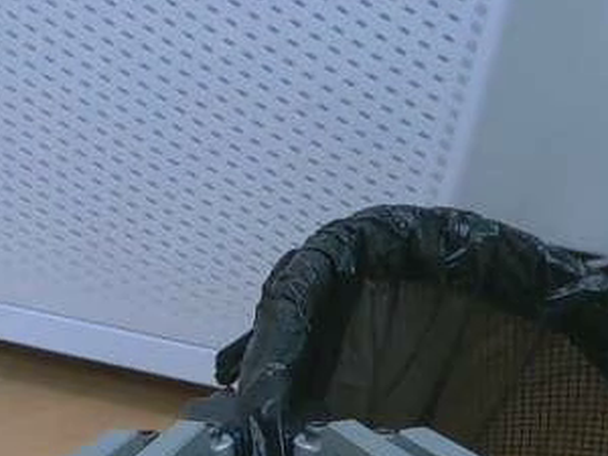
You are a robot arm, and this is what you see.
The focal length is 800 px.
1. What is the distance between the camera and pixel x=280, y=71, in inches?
Its depth is about 25.9 inches.
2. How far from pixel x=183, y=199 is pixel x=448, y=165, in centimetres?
roughly 23.1 centimetres
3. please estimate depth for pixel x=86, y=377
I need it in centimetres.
85.0 centimetres from the camera.
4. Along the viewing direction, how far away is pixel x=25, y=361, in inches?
Close to 33.7 inches.
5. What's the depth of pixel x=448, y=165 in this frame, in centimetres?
That's 68.2 centimetres.
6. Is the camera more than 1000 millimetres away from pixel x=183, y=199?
no
